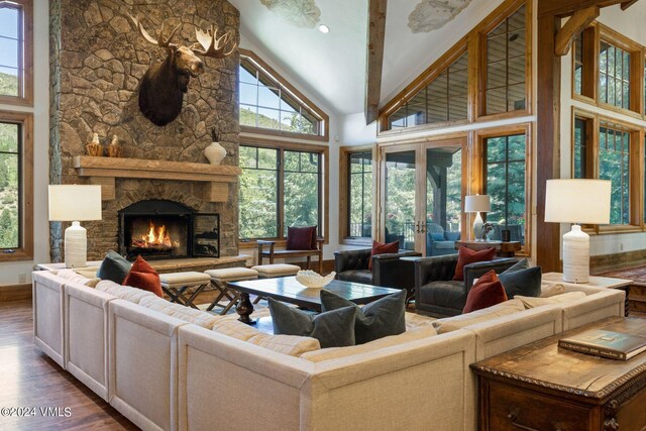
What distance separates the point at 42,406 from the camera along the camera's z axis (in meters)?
3.18

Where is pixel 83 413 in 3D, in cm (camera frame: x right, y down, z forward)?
(-140, 115, 306)

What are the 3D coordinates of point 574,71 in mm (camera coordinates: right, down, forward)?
(3339, -1914, 6969)

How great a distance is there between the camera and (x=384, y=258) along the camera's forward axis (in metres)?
6.01

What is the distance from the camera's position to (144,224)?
281 inches

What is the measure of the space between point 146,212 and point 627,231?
7.13m

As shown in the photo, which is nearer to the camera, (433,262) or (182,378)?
(182,378)

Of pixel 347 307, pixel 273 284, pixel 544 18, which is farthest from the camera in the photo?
pixel 544 18

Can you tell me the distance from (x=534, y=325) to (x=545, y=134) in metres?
4.59

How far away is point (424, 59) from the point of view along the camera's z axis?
27.3 feet

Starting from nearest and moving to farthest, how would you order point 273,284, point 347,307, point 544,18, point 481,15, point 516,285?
point 347,307, point 516,285, point 273,284, point 544,18, point 481,15

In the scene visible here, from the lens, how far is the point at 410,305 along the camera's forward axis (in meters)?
6.34

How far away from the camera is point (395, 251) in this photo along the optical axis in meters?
6.41

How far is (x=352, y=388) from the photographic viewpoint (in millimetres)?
1754

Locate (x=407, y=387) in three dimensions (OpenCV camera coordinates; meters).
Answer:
(0.31, 0.63, 1.93)

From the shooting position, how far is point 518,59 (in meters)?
7.24

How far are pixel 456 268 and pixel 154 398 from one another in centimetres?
371

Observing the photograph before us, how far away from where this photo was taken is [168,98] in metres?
6.96

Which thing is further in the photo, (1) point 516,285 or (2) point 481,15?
(2) point 481,15

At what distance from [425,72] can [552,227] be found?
336 cm

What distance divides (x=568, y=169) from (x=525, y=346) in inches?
200

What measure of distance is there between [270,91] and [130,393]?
6956 mm

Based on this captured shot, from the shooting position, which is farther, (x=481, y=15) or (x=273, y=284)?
(x=481, y=15)
